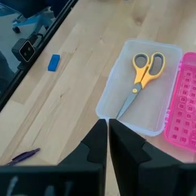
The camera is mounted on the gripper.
> What's the distance from my viewpoint to the point at <146, 76>?
15.9 in
> Checking: how far is the yellow-handled scissors @ <141, 73> from my camera right now?
16.1 in
> Depth comparison between the point at <96, 47> and the point at <144, 90>: which is farther?
the point at <96, 47>
> i need the depth for the point at <12, 16>
73.4 in
